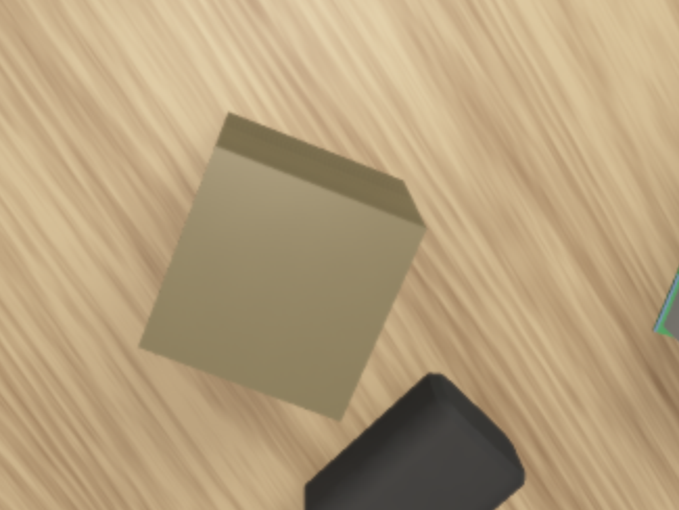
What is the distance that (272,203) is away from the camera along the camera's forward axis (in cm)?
19.8

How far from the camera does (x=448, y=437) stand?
0.233 meters

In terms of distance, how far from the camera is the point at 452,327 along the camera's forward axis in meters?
0.253

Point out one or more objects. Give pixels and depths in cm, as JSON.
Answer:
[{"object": "cube", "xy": [285, 268], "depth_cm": 20.2}, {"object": "plug", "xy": [404, 492], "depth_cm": 23.7}]

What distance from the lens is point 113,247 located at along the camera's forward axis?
0.243m
